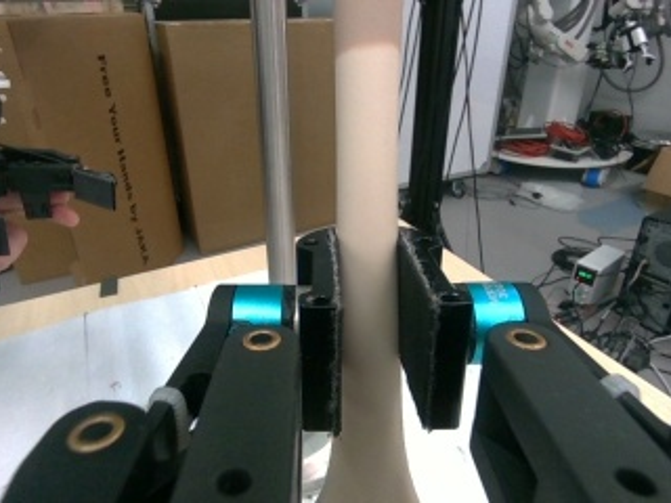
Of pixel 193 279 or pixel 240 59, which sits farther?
pixel 240 59

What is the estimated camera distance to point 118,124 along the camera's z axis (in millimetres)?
1462

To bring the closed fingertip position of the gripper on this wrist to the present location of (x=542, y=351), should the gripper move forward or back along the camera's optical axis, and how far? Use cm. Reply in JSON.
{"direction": "back", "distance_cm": 4.9}

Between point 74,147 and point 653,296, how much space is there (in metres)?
1.869

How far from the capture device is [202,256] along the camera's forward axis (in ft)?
6.269

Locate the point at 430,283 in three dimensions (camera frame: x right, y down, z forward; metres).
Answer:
(0.016, 0.006, 0.080)

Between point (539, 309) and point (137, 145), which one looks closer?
point (539, 309)

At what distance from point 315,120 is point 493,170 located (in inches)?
60.87

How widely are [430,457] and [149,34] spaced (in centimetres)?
181.0

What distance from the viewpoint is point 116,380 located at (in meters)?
0.406

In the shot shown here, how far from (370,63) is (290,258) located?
0.206m

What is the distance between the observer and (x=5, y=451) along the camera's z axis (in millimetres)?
338

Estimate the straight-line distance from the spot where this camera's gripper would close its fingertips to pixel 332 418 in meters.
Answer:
0.041

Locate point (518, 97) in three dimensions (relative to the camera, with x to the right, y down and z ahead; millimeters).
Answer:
(1230, -1036, 3098)

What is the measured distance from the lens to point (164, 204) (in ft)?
5.711

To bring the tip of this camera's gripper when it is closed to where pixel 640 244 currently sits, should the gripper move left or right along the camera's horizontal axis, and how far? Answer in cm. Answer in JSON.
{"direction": "right", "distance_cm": 97.8}

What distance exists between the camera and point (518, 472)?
0.202ft

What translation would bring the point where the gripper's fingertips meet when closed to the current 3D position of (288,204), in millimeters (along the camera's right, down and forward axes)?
(-33, -35, 163)

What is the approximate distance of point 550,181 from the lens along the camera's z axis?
9.266ft

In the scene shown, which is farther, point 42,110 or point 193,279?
point 42,110

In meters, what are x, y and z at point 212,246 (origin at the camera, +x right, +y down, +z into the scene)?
(-0.528, -0.023, 1.942)

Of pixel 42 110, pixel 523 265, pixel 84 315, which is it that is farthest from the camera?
pixel 523 265

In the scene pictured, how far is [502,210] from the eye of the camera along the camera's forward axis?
248.0cm

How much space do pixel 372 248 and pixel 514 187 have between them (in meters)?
2.881

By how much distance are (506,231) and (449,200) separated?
1.406ft

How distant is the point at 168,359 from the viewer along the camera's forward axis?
0.430 m

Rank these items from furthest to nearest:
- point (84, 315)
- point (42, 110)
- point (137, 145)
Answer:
point (137, 145)
point (42, 110)
point (84, 315)
